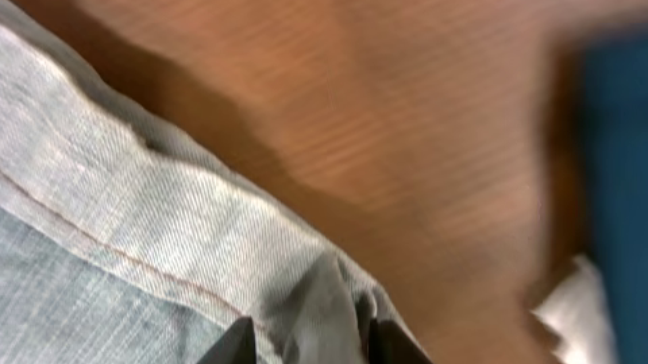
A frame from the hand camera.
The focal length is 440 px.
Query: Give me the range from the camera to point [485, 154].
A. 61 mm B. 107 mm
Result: B.
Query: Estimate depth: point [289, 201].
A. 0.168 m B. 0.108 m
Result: B.
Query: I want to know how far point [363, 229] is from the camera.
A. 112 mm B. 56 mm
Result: A.
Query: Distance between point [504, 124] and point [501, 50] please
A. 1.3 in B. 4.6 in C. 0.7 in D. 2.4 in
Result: C.
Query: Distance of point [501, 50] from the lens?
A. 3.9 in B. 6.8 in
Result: A.
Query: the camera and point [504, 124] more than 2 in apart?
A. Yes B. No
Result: A.
